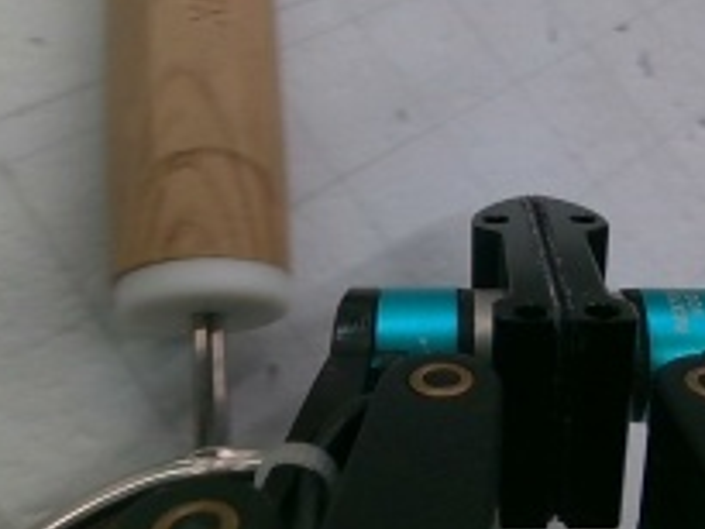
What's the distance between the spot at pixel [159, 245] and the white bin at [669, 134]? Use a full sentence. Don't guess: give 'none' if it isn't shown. none
Point to a wooden handle, then give the depth in mm. Don't guess: give 'none' if it isn't shown. [194, 60], 101 mm
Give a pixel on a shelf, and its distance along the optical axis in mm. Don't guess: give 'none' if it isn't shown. none
